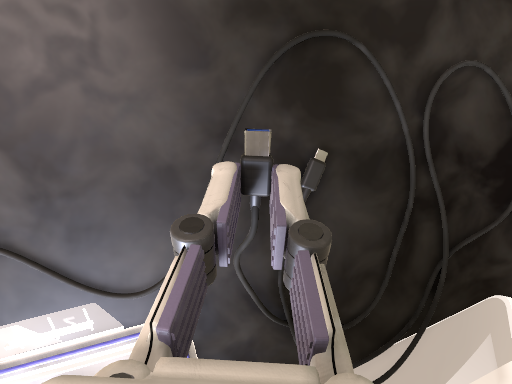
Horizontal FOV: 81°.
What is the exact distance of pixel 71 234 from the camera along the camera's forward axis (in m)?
0.189

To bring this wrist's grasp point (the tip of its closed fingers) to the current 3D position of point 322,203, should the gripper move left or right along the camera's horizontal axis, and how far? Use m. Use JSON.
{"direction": "right", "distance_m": 0.049}

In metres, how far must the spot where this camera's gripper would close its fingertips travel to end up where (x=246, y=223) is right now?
0.075

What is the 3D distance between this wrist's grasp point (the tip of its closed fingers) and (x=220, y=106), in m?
0.084

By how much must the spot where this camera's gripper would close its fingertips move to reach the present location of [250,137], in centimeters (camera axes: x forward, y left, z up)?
(-0.2, 0.2, 2.9)

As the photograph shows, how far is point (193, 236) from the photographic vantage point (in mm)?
98

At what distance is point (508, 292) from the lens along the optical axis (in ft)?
0.869

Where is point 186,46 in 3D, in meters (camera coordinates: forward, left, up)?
(0.181, 0.042, 0.088)

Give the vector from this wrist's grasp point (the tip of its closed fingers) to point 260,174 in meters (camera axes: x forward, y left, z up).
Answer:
(0.004, -0.003, 0.013)

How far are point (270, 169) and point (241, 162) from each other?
14 mm

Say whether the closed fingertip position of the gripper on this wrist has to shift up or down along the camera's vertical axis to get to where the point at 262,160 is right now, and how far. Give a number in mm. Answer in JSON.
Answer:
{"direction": "up", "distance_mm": 19}

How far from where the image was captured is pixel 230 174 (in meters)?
0.131

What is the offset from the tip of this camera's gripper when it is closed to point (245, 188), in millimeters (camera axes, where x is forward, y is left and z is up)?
(7, 4, 6)

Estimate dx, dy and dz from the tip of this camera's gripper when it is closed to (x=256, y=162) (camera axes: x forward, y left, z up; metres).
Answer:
(0.001, -0.001, 0.018)

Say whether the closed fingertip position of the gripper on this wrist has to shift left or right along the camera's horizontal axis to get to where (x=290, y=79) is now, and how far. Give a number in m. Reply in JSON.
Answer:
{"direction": "right", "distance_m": 0.023}

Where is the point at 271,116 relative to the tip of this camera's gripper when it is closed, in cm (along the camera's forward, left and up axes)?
(6.2, -1.1, 5.5)

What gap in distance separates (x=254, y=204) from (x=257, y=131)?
37 mm

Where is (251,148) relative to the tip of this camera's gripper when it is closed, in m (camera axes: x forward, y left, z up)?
(0.000, 0.001, 0.024)

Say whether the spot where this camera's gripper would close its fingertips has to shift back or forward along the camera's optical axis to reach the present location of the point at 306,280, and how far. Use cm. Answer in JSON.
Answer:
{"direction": "back", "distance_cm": 5.0}

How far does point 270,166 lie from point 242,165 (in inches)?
0.51
